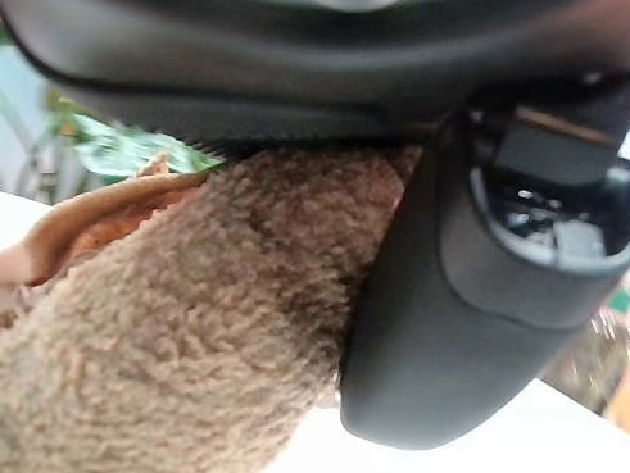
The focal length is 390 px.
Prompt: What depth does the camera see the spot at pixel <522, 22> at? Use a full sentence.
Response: The distance from the camera to the spot at pixel <522, 22> comes out to 4.8 cm.

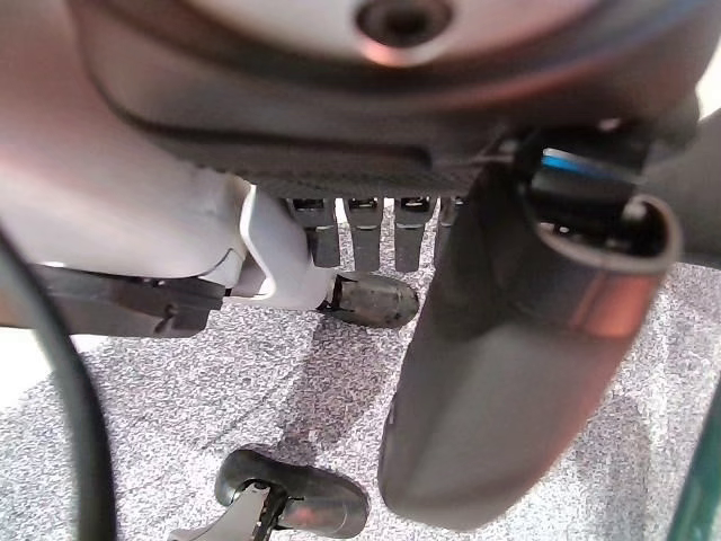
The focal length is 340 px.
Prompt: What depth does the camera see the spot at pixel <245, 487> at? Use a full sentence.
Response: The distance from the camera to the spot at pixel <245, 487> comes out to 41.1 cm.

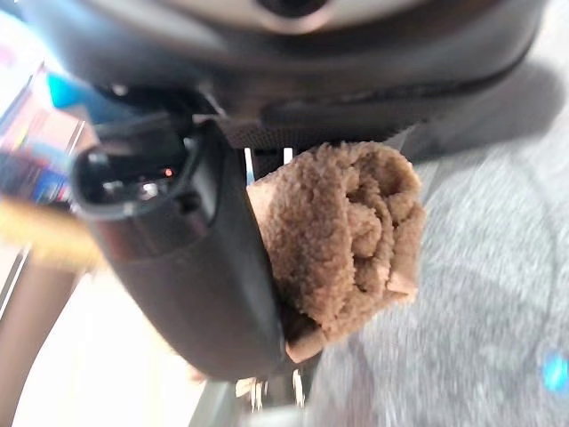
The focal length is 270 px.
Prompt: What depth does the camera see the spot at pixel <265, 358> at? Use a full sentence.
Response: The distance from the camera to the spot at pixel <265, 358> comes out to 7.7 cm.

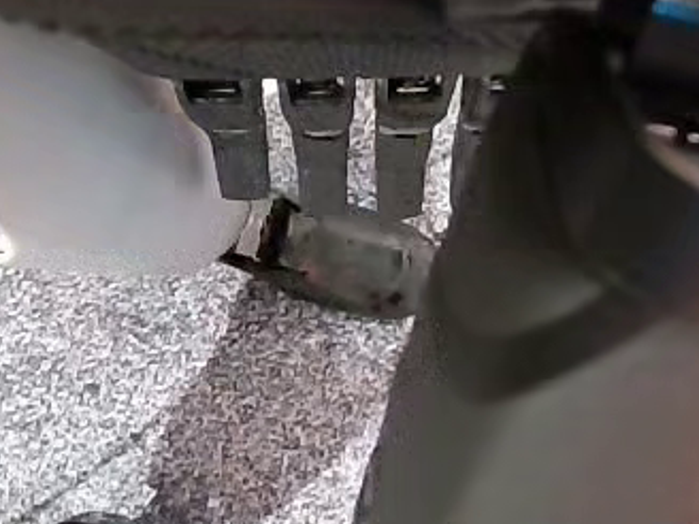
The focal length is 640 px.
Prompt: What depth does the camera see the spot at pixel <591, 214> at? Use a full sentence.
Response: The distance from the camera to the spot at pixel <591, 214> comes out to 5.6 cm.

